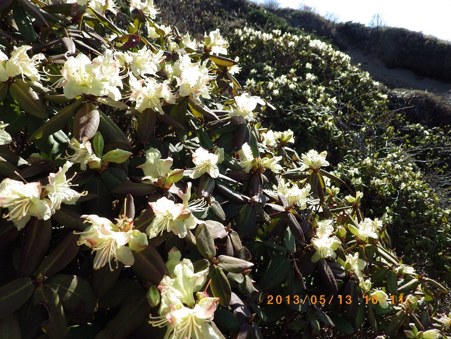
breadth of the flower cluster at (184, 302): 2.1 in
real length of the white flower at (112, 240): 2.1 in
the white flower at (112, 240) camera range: 12.4 in
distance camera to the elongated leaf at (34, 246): 12.6 in
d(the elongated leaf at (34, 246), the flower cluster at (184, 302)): 5.0 in
